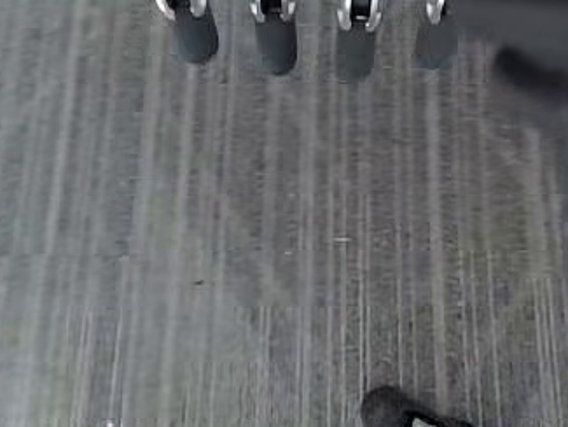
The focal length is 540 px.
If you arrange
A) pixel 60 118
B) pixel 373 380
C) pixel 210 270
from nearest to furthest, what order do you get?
1. pixel 373 380
2. pixel 210 270
3. pixel 60 118

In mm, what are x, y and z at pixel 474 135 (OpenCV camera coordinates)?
(235, -96, 639)

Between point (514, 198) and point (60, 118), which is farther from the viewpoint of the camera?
point (60, 118)

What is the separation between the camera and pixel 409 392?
59.8 centimetres

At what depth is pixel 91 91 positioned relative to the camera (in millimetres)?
763

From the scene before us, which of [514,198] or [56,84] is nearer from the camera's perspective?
[514,198]

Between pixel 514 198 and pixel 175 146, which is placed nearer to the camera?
pixel 514 198

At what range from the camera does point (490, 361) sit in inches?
23.03

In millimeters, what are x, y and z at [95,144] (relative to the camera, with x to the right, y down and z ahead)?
(-240, -91, 746)

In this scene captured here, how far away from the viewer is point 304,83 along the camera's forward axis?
701 mm

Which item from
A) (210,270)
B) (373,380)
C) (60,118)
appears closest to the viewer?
(373,380)

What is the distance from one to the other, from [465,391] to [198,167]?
1.372 feet

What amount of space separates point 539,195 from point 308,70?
329 mm

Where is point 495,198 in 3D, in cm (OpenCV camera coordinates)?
(25.3, -1.8, 61.9)

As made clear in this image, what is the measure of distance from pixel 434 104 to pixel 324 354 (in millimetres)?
332

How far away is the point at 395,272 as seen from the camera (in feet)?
2.058

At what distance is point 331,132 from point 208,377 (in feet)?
1.069

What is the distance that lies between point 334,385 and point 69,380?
0.313 meters

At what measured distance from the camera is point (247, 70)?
0.722 meters

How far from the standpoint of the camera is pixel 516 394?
57.3cm

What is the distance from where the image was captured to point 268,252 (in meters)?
0.665

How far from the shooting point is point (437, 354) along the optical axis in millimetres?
599

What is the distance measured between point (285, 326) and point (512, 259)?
276 millimetres
